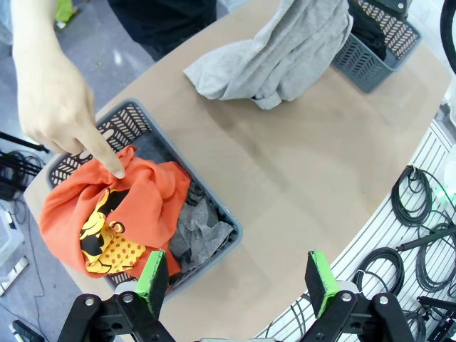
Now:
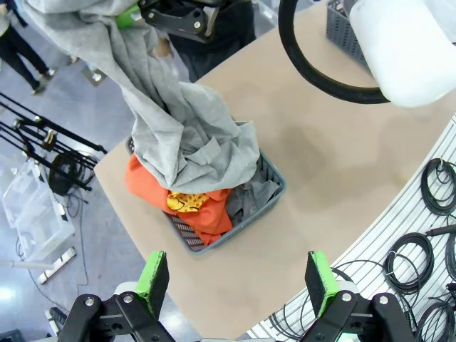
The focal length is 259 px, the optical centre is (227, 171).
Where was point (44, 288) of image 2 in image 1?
[3, 300]
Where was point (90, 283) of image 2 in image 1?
[47, 294]
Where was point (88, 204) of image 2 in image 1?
hidden
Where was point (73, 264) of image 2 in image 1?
[27, 275]
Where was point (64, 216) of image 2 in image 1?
[12, 224]
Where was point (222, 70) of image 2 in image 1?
[162, 70]
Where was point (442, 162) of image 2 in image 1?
[415, 169]
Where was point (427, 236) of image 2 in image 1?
[398, 251]
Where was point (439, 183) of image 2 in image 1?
[411, 192]
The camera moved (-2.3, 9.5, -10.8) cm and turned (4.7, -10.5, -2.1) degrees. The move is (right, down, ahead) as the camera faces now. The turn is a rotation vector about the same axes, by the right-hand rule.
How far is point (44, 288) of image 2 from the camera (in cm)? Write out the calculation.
In image 1: (3, 300)
Lens distortion: too large to triangulate
Depth by eye ≈ 153.4 cm
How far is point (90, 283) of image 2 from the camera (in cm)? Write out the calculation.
In image 1: (47, 294)
Lens distortion: too large to triangulate
Depth by eye ≈ 149.9 cm
